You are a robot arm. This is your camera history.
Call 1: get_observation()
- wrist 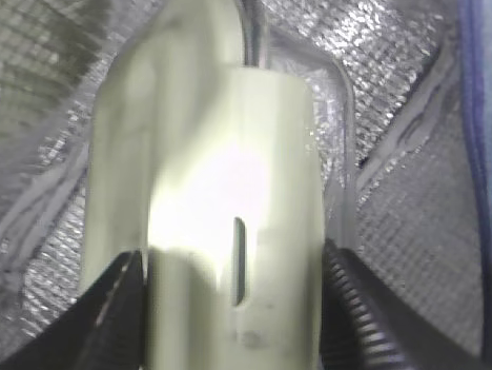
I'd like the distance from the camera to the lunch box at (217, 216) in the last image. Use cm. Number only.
10.2

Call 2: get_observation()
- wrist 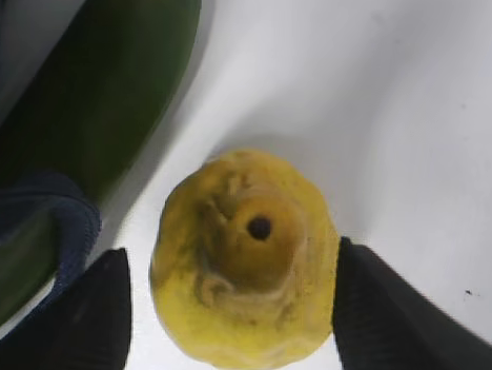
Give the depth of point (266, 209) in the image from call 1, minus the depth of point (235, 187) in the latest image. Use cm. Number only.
-4.8

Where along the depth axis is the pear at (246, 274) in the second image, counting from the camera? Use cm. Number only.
14.2

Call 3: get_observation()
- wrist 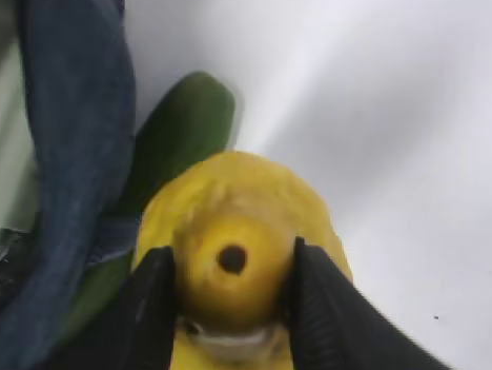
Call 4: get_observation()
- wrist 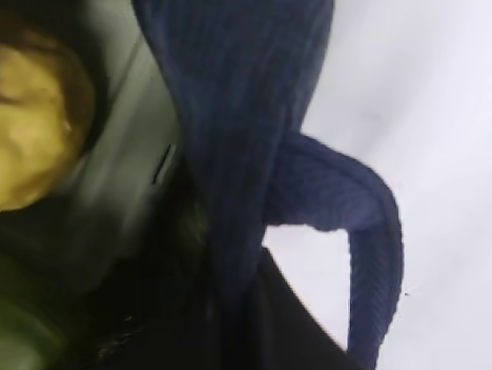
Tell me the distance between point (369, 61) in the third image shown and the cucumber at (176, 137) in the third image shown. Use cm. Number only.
12.2

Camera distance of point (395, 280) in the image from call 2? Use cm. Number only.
10.1

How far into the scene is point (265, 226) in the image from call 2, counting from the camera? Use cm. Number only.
14.2

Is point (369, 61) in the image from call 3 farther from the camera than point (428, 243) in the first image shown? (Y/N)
Y

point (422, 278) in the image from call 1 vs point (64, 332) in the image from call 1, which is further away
point (422, 278) in the image from call 1

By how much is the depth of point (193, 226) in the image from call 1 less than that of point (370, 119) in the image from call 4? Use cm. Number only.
20.0

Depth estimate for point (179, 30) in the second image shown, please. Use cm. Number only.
18.0

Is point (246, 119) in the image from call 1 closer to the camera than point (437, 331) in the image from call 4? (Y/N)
Y

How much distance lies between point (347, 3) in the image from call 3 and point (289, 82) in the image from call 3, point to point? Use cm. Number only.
5.7

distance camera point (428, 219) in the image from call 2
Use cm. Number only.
20.4

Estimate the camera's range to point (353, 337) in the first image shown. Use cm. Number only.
9.4

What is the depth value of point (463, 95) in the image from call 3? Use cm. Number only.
29.2

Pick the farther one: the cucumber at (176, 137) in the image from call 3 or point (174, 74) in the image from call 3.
point (174, 74) in the image from call 3

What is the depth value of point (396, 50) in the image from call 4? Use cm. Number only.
30.1

